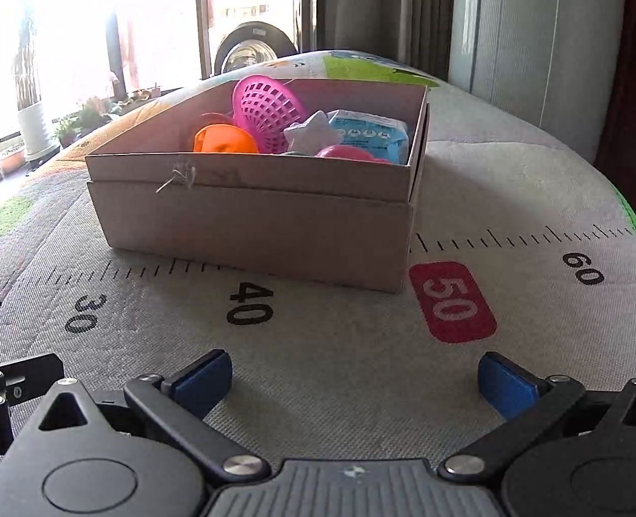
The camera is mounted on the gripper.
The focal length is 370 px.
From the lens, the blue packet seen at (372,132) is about 25.1 cm away.
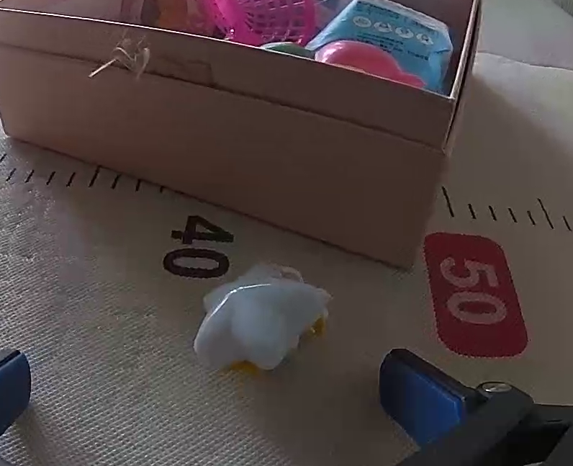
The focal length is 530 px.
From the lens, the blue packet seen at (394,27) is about 24.6 cm away.
